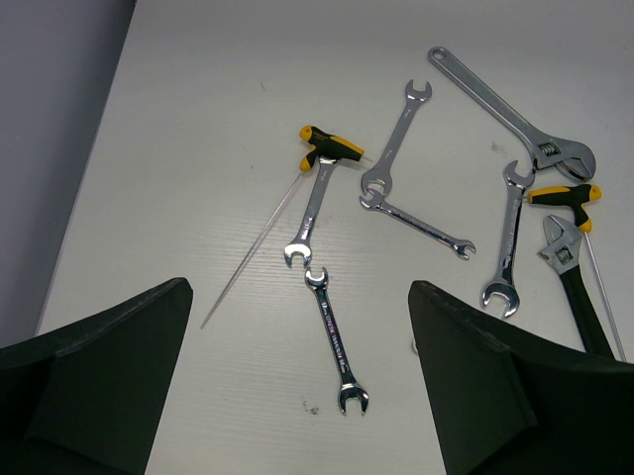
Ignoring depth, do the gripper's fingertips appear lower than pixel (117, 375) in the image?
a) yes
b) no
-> b)
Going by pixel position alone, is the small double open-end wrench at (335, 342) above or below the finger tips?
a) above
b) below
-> b)
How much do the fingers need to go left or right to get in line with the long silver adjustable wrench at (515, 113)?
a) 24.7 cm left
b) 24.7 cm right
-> b)
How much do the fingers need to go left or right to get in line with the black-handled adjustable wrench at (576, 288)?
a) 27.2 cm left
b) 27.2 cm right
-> b)
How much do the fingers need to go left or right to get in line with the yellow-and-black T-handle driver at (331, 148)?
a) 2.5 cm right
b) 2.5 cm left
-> a)
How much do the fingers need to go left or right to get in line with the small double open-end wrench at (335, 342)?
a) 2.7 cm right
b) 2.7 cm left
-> a)
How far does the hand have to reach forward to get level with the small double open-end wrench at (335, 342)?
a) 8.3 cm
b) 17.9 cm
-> a)
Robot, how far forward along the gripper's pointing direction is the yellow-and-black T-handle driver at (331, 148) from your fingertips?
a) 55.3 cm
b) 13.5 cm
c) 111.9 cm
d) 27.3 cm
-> d)
